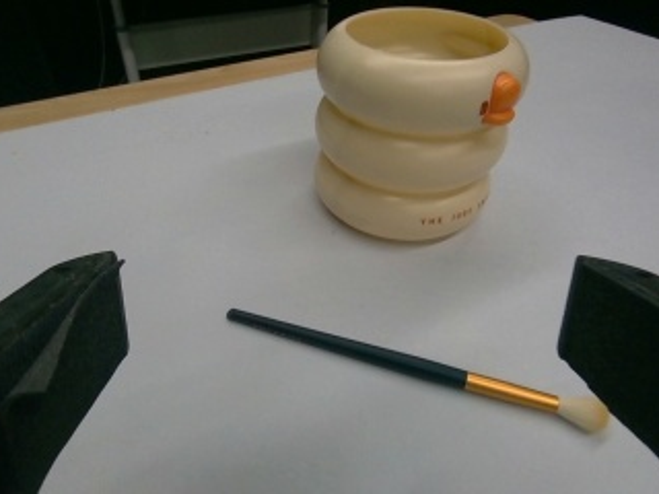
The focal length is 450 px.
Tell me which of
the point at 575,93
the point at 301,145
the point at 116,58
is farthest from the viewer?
the point at 116,58

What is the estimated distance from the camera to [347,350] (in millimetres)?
193

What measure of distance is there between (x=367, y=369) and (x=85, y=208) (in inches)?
7.51

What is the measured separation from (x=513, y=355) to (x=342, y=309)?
0.254 ft

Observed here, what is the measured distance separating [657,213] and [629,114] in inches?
5.64

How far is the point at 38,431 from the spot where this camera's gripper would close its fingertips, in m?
0.071

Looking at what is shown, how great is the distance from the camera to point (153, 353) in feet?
0.617

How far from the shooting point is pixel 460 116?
196 millimetres

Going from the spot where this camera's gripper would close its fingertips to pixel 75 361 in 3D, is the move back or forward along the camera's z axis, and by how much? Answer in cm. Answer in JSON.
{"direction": "back", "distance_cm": 4.5}

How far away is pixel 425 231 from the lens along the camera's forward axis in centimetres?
23.8

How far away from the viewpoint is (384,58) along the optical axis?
19.5cm

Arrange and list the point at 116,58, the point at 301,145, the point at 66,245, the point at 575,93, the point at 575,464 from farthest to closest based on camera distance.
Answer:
the point at 116,58 → the point at 575,93 → the point at 301,145 → the point at 66,245 → the point at 575,464

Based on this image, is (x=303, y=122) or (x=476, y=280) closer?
(x=476, y=280)

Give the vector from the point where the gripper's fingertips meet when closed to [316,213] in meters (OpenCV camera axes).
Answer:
(-0.011, -0.027, 0.156)

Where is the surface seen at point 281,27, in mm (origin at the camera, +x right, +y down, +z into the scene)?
(-181, -816, 1642)

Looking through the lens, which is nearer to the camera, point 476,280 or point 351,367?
point 351,367

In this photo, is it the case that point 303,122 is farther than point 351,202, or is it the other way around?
point 303,122

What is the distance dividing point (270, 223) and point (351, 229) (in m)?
0.047

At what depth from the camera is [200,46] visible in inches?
60.83

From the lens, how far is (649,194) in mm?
302

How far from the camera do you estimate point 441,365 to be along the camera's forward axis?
190 millimetres

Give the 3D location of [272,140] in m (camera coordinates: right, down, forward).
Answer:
(-0.042, -0.079, 0.328)

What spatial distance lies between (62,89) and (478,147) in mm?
1584

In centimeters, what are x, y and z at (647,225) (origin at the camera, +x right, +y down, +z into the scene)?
(18.8, -1.3, 27.7)

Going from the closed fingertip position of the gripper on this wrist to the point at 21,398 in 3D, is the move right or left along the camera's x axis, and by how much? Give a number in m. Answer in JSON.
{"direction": "left", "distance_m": 0.043}

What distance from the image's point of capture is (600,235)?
267 mm

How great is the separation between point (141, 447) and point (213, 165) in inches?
7.61
